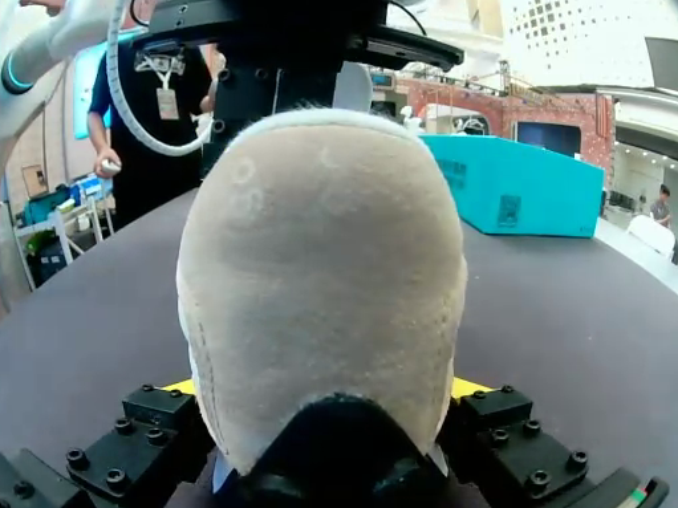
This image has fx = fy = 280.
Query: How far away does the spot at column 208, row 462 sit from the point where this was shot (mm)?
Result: 86 millimeters
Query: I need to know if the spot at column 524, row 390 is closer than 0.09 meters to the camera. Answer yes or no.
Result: No
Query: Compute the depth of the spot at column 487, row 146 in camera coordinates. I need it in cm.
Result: 33.4 centimeters
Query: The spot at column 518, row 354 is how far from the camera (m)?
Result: 0.148 meters
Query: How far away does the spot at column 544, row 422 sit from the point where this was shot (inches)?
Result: 3.8 inches
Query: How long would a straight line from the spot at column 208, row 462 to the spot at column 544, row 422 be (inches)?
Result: 6.5 inches
